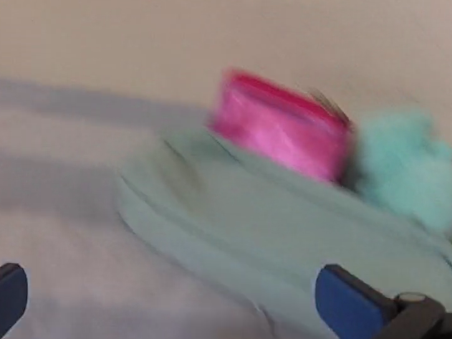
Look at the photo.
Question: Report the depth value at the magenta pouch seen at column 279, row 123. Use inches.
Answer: 12.0 inches.

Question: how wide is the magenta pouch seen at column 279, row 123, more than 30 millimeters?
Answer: Yes.

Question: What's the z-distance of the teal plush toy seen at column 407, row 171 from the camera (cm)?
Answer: 28.8 centimeters.

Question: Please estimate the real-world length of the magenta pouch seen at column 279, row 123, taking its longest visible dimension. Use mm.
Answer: 98 millimeters.

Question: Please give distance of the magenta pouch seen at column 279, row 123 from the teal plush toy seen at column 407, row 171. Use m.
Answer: 0.095 meters.

